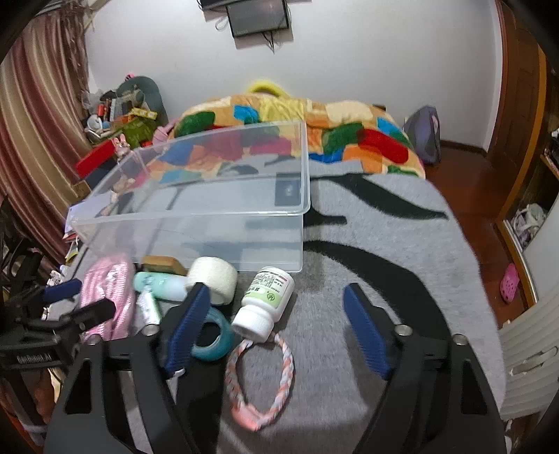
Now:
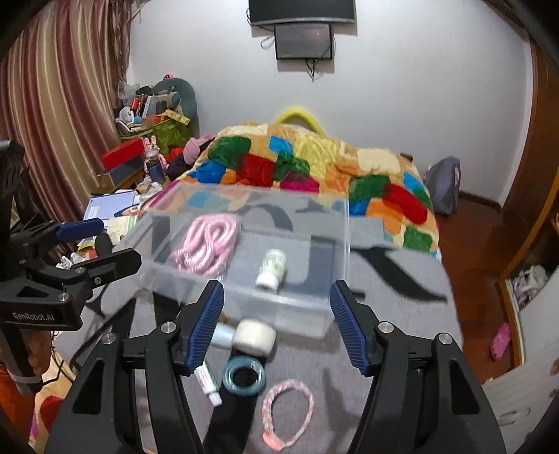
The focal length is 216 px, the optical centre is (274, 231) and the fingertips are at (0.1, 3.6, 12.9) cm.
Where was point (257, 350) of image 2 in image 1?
[216, 296]
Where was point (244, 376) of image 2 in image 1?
[206, 334]
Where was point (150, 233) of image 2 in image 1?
[115, 209]
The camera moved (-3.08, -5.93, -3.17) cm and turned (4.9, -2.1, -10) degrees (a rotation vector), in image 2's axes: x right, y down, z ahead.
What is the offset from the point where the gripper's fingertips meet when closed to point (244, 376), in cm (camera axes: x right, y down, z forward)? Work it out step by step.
In image 1: (206, 334)
Lens distortion: large, but it has little effect on this depth
Corrected for the turn = (206, 334) rotated by (-4.9, 2.1, 10) degrees = (193, 343)
Parallax in x = 193 - 244 = -51 px
Pixels from centre = 193 - 274 = -81 px
Depth = (focal length * move right - pixels from centre * move ahead) / parallax = (216 * (-3.08) - (-81) * (-3.17)) / (-51) = (-665.28 - 256.77) / (-51) = -922.05 / (-51) = 18.1 cm
Right of the camera ≈ -3.0 cm
Down from the camera ≈ 14.6 cm
Offset = (right, down, depth) - fingertips = (-3.0, 14.6, 18.1) - (0.1, 3.6, 12.9) = (-3.1, 11.0, 5.2) cm
Between the fingers? no
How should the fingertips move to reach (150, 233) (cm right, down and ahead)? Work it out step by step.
In image 1: (115, 209)
Lens distortion: too large to triangulate
Depth by eye ≈ 26.1 cm
Right of the camera ≈ -17.0 cm
Down from the camera ≈ 0.2 cm
Offset = (right, down, depth) - fingertips = (-17.0, 0.2, 26.1) - (0.1, 3.6, 12.9) = (-17.1, -3.4, 13.2) cm
Between the fingers? no
